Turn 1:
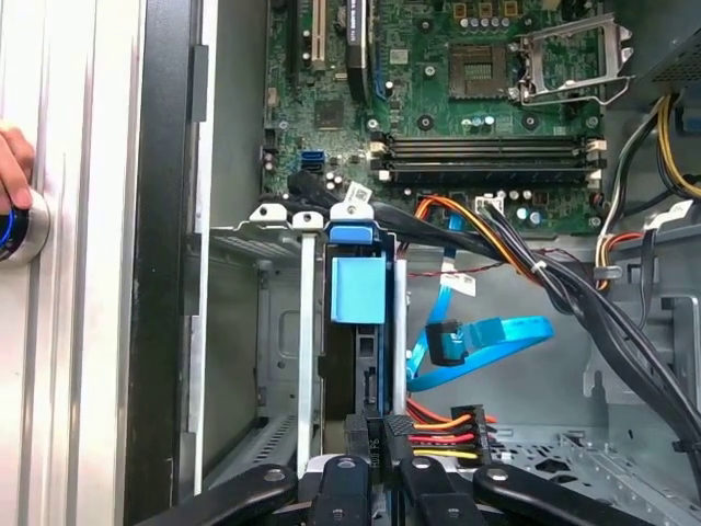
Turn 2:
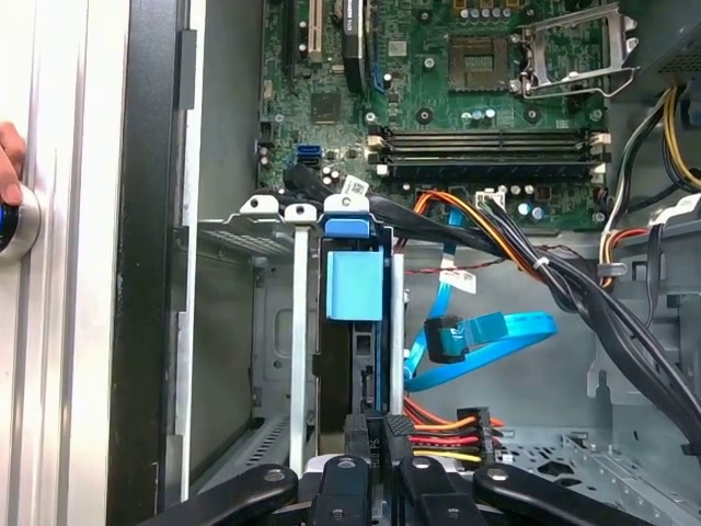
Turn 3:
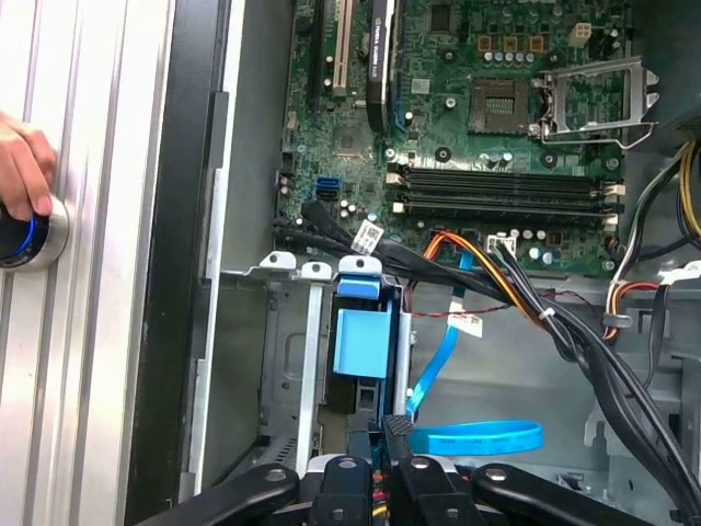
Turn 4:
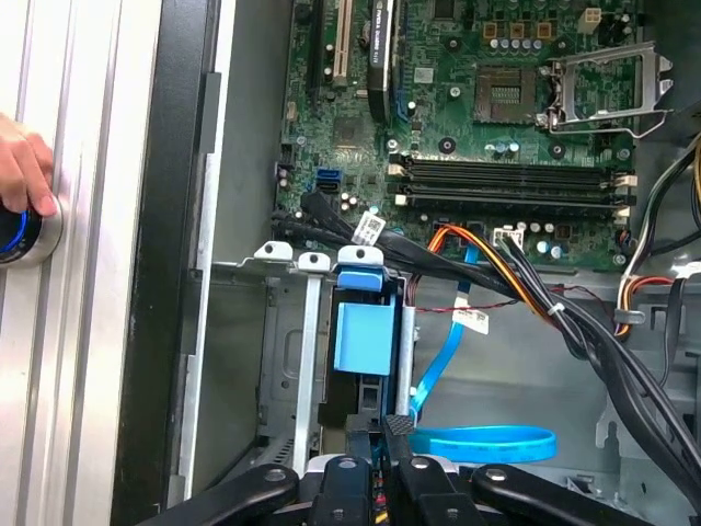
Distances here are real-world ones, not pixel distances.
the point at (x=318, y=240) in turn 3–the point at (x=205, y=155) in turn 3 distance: 10.8 centimetres
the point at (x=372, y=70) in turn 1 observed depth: 28.7 centimetres
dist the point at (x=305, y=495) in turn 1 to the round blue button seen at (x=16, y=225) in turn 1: 34.5 centimetres
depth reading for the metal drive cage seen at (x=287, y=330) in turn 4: 32.6 centimetres
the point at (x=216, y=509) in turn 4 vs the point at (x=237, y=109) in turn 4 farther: the point at (x=237, y=109) in turn 4
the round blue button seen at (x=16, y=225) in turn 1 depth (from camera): 33.2 centimetres
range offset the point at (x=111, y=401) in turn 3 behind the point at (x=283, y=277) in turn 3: 14.4 centimetres
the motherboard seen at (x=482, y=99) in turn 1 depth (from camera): 31.6 centimetres
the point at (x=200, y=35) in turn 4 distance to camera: 16.2 centimetres
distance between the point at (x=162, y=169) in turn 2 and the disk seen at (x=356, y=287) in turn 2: 8.3 centimetres
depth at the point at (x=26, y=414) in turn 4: 34.9 centimetres
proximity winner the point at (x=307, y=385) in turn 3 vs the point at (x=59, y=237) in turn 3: the point at (x=307, y=385) in turn 3
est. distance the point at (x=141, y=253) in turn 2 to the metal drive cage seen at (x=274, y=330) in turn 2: 17.7 centimetres
